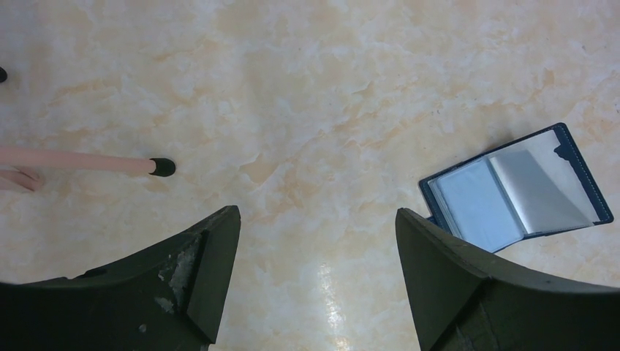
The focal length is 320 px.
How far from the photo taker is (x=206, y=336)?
107 mm

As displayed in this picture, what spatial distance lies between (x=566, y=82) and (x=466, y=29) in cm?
13.2

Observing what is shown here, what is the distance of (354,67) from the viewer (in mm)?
359

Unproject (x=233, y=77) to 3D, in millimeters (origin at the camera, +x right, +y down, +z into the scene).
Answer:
(-92, -110, 355)

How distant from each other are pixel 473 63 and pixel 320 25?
0.182m

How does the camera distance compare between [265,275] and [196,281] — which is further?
[265,275]

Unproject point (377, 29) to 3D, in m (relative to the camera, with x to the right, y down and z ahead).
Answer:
(0.072, -0.169, 0.364)

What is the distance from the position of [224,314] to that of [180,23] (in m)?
0.327

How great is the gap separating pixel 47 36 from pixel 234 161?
0.257 metres

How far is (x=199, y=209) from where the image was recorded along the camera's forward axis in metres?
0.341

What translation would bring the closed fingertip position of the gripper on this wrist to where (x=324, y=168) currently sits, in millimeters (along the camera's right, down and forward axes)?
(10, -27, 199)

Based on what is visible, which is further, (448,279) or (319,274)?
(319,274)

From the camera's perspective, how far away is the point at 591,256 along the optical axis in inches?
13.60

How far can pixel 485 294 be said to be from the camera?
0.228 feet

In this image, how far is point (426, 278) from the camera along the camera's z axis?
0.106m

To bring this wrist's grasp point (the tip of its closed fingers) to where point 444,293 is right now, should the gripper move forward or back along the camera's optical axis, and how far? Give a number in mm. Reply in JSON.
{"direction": "back", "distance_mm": 58}

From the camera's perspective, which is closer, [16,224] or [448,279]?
[448,279]

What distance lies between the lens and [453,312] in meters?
0.085

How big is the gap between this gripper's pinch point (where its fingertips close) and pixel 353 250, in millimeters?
205

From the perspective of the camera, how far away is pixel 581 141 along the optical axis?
0.357 metres

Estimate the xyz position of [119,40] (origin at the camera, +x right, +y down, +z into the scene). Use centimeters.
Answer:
(-22.3, -15.4, 35.6)

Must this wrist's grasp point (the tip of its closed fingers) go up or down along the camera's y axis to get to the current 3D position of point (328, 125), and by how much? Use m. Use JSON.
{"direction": "up", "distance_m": 0.075}

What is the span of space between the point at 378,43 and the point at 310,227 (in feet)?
0.730

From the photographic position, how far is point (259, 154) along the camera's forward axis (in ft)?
1.140

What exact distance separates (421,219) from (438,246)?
28 millimetres
